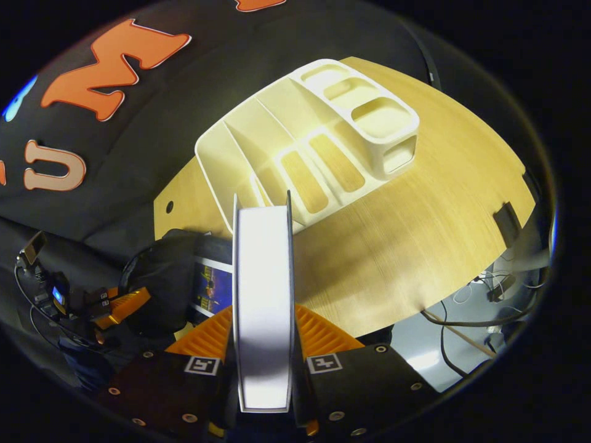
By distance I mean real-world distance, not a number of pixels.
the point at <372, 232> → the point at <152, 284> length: 0.418 meters
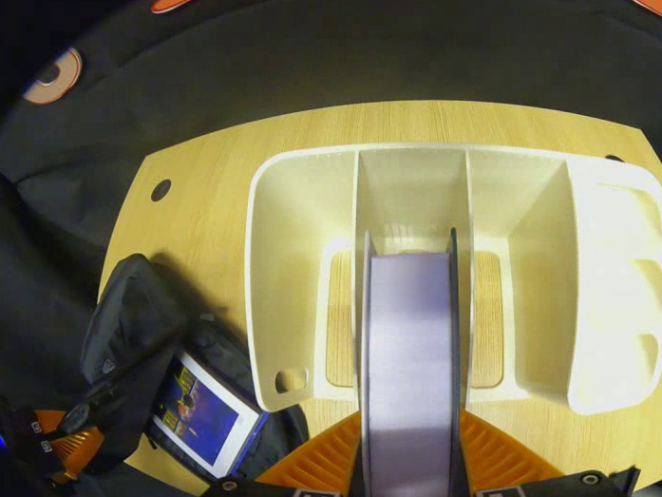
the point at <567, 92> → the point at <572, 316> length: 0.426 meters
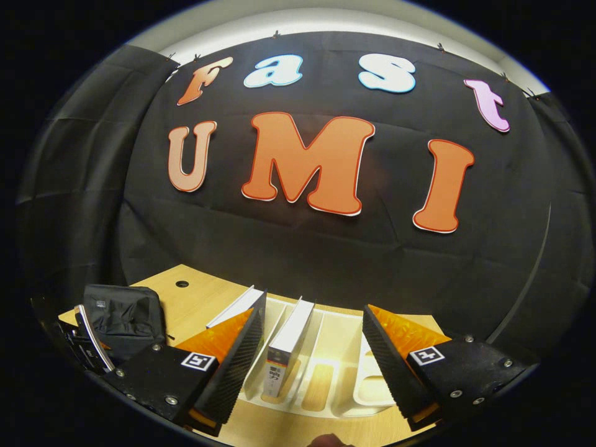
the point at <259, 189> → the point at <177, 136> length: 0.475 meters
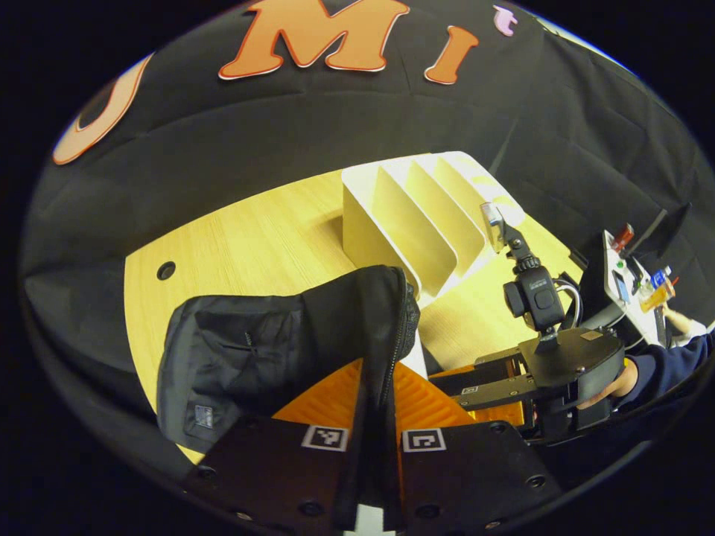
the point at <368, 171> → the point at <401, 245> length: 0.164 meters
